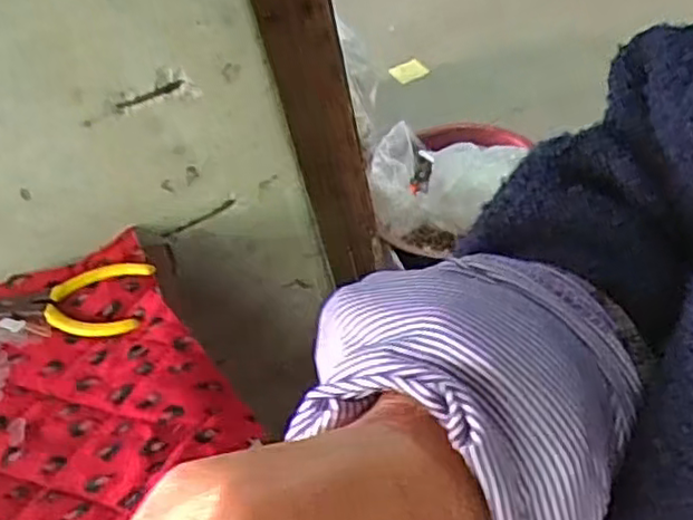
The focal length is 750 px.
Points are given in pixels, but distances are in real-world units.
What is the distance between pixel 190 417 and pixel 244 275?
0.649 feet

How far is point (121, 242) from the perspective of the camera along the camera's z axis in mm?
508

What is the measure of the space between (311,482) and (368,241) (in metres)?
1.15

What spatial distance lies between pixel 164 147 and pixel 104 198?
0.05 meters

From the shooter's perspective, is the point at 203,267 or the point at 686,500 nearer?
the point at 686,500

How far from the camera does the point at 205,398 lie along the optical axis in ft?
1.34

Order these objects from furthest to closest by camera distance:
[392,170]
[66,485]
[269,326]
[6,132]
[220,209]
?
[392,170] > [269,326] > [220,209] > [6,132] > [66,485]

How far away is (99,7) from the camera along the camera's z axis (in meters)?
0.42

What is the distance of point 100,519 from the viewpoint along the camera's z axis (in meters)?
0.37

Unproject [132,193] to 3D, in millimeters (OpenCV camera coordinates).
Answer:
(-140, -43, 498)

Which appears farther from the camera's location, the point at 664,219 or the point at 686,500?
the point at 664,219

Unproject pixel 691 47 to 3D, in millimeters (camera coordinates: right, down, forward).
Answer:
(153, -94, 325)

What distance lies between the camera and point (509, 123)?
173.5 centimetres

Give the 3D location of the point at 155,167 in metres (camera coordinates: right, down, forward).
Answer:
(-0.123, -0.060, 0.491)

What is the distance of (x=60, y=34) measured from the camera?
1.369 feet

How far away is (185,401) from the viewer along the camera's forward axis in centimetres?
40.7

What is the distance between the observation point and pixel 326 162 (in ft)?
4.00

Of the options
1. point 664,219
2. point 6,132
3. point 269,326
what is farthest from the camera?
point 269,326

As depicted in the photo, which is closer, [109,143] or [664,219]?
[664,219]

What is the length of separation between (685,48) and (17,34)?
33.7 cm

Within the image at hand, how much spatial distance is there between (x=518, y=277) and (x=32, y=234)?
342mm

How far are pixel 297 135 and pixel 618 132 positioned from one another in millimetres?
866

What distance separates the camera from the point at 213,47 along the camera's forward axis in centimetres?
45.0
